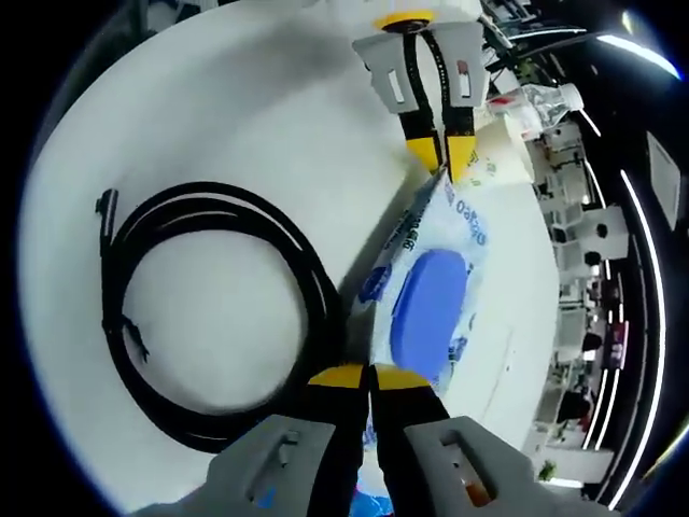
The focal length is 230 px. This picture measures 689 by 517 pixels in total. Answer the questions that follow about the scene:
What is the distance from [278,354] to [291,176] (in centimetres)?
10.2

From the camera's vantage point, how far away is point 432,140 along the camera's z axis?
0.476ft

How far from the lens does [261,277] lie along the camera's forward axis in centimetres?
11.1

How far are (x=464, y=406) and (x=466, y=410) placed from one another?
1.3cm

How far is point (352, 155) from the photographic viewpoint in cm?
15.1

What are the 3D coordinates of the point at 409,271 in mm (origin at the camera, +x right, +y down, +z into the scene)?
(29, 7, 144)

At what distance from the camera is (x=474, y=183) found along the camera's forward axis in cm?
20.1

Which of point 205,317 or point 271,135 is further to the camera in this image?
point 271,135

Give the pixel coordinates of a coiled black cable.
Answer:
(215, 311)

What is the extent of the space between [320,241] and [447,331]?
0.390 feet

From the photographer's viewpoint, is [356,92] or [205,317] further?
[356,92]

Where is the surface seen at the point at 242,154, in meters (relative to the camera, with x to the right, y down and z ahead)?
(-0.070, -0.061, 0.107)

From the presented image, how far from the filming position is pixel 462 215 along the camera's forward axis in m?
0.185

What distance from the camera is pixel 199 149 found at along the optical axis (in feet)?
0.300

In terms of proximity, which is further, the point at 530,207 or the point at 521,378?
the point at 530,207

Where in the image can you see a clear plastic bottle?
(529, 108)

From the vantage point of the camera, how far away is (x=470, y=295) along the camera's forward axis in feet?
0.650

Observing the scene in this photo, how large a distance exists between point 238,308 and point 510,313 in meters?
0.359

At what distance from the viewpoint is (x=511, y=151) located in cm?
15.0
